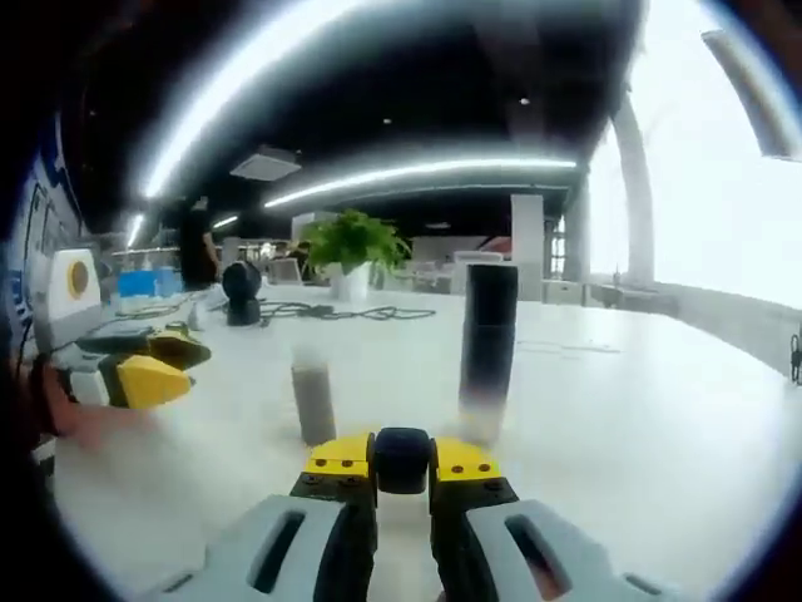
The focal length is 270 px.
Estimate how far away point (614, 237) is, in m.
2.256
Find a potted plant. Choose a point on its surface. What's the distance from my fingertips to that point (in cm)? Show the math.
Where the fingertips would meet: at (435, 417), depth ~ 12.8 cm
Potted plant: at (352, 241), depth ~ 79.3 cm
Ahead = object depth - fingertip depth = 79.3 - 12.8 = 66.5 cm
Right of the fingertips ~ -20.0 cm
Down from the fingertips ~ -26.6 cm
Total distance = sqrt(ahead**2 + right**2 + down**2) = sqrt(66.5**2 + (-20.0)**2 + (-26.6)**2) = 74.4 cm
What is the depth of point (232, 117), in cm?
182.0
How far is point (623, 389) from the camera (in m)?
0.221
